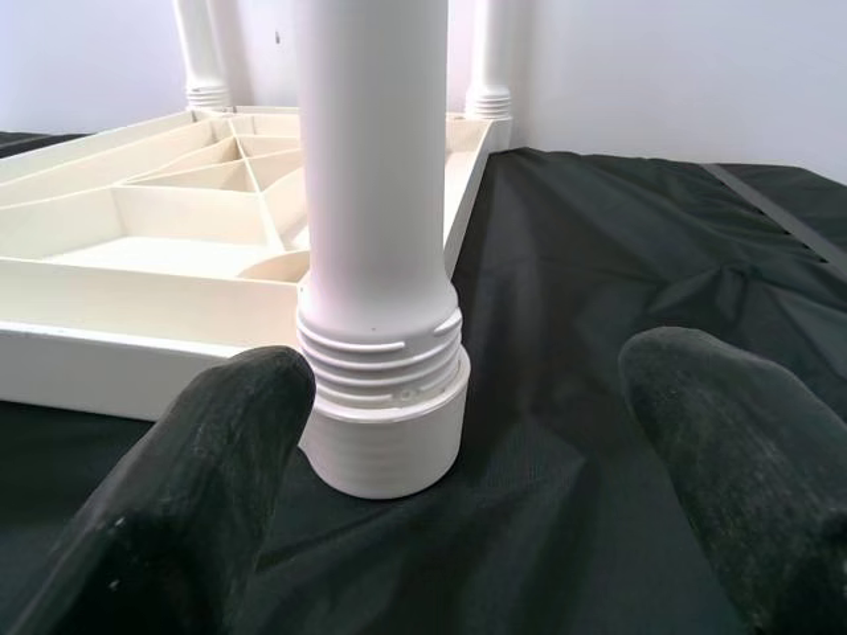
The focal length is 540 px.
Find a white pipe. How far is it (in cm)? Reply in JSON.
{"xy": [207, 91], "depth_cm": 60.8}
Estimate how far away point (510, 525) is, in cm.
17.5
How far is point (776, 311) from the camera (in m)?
0.294
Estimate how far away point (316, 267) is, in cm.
15.4
